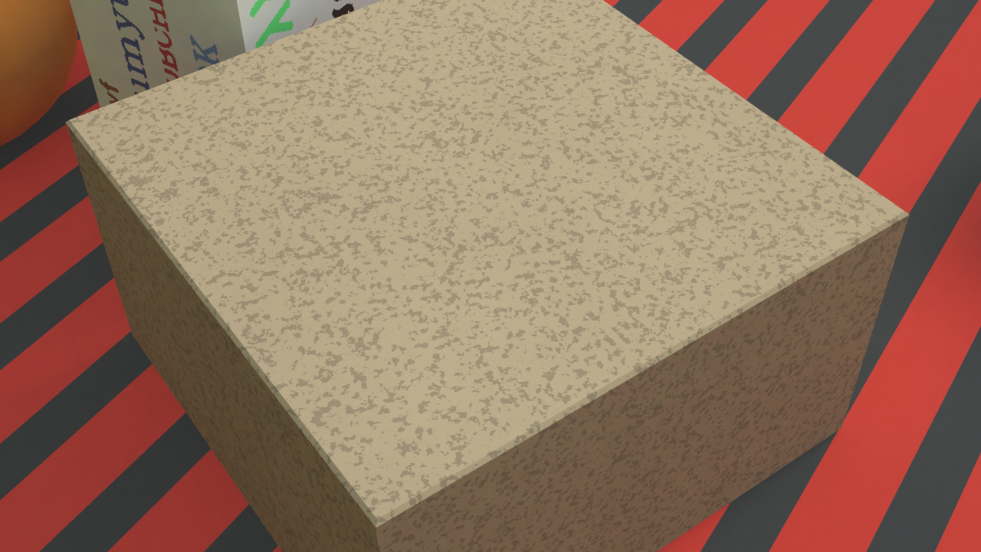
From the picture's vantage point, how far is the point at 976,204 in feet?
1.178

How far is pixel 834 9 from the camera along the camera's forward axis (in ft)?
1.416

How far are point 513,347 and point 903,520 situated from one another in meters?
0.116

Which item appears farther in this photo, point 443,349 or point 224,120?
point 224,120

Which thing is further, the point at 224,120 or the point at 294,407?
the point at 224,120

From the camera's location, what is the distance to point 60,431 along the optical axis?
30.2cm

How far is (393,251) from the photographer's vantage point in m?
0.243

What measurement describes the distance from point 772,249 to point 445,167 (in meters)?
0.070

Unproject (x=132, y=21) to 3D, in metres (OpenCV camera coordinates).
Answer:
(-0.092, -0.065, 0.315)

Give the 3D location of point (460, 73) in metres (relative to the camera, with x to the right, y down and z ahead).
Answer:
(-0.007, -0.047, 0.285)

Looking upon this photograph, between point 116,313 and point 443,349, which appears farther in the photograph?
point 116,313

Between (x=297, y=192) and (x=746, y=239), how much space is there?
9.2 cm

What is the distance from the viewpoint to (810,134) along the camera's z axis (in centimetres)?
38.2

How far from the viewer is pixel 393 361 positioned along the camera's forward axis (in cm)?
22.3

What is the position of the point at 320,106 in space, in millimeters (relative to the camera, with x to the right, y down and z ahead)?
(-38, -38, 276)

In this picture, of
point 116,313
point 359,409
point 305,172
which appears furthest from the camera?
point 116,313

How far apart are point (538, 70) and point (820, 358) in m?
0.091

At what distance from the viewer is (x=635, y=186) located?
0.256 meters

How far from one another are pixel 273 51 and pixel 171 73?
4.2cm

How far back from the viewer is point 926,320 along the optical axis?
1.072 ft

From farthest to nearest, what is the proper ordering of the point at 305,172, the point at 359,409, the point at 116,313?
1. the point at 116,313
2. the point at 305,172
3. the point at 359,409

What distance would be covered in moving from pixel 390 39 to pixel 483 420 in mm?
118

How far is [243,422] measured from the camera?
0.824 ft
